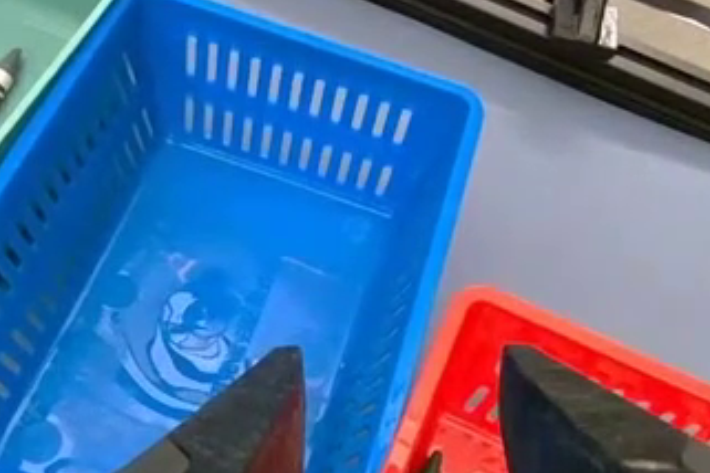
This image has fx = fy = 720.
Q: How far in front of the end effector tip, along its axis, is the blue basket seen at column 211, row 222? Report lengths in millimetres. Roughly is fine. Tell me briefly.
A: Something like 135mm.
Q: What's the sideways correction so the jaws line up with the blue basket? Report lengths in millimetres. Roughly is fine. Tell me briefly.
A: 54mm left, more or less.
